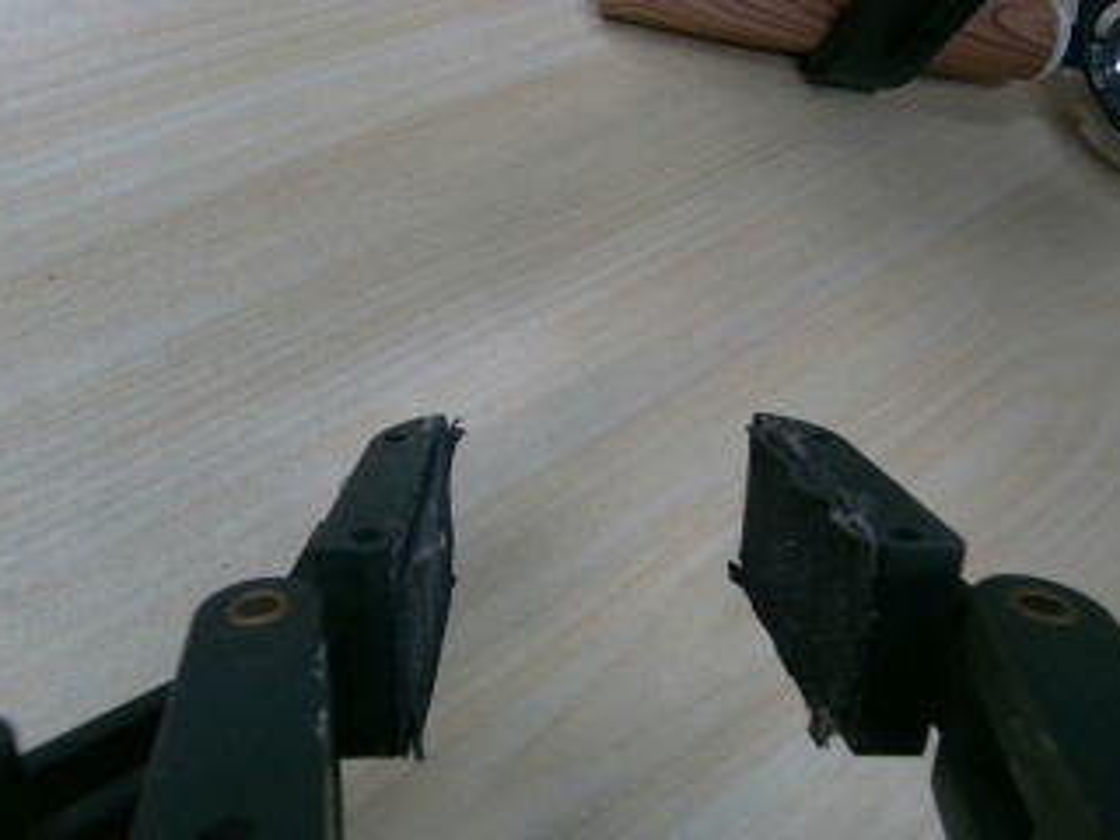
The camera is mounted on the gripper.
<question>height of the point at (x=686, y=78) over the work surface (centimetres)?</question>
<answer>0.0</answer>
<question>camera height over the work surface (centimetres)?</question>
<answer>14.0</answer>
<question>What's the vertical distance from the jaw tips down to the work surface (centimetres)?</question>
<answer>3.5</answer>
